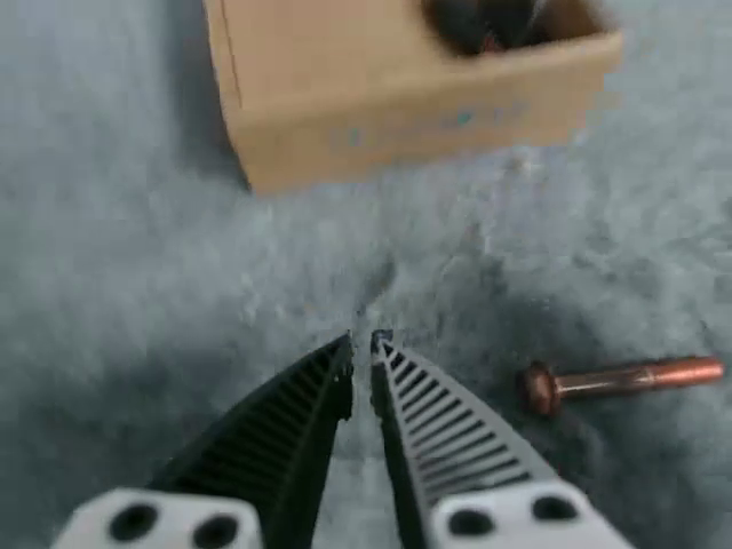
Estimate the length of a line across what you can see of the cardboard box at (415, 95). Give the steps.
True size ≈ 14.7 cm
Opposite edges: (220, 95), (595, 95)
Size in pixels = 595 - 220 = 375 px
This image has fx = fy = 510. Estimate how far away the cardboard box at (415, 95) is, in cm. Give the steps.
Distance = focal length × true size / size in pixels = 510 × 14.7 / 375 = 20.0 cm
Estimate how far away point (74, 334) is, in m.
0.202
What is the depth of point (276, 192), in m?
0.216
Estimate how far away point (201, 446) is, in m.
0.092
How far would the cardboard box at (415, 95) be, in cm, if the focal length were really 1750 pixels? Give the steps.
Distance = focal length × true size / size in pixels = 1750 × 14.7 / 375 = 68.6 cm
